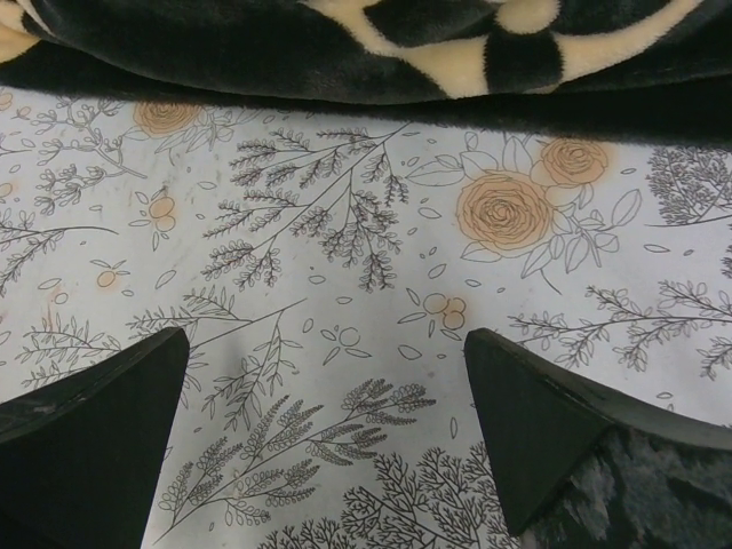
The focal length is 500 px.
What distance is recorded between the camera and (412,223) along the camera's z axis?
0.217 meters

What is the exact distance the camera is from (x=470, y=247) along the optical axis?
0.689ft

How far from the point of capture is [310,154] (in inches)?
9.34

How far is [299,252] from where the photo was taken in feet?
0.706

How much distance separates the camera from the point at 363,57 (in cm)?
19.7

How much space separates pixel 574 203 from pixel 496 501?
124 mm

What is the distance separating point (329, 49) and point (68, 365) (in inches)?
6.76

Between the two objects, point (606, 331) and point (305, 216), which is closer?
point (606, 331)

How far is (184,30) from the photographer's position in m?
0.219

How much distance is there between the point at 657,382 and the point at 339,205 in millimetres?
141

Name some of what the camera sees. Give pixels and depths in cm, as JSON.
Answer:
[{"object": "blanket", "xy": [387, 57], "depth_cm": 19.7}]

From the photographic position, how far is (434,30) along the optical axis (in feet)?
0.620

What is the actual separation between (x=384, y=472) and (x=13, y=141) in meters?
0.263

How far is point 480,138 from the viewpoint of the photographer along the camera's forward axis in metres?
0.233

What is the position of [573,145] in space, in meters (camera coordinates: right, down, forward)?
(0.092, -0.057, 0.227)

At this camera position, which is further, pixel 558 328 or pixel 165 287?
pixel 165 287

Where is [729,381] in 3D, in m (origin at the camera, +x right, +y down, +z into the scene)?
(0.126, 0.037, 0.180)

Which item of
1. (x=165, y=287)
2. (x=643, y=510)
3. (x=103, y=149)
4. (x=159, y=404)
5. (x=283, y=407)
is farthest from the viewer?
(x=103, y=149)
